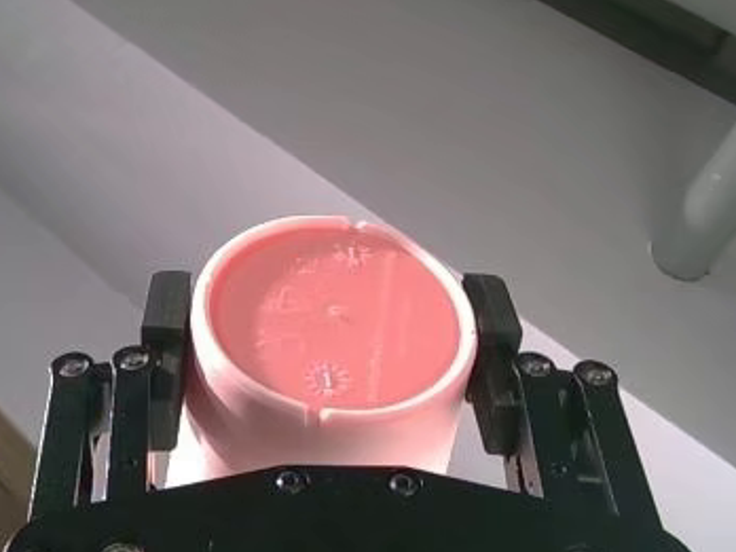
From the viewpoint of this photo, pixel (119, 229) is 106 cm away.
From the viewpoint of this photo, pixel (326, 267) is 17 cm away.
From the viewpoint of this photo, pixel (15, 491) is 116 cm away.
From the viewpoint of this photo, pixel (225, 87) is 76 cm away.
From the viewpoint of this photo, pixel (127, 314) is 122 cm away.
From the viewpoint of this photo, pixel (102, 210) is 106 cm away.
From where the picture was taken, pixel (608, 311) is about 68 cm away.
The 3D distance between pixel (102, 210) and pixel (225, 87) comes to 39 cm.
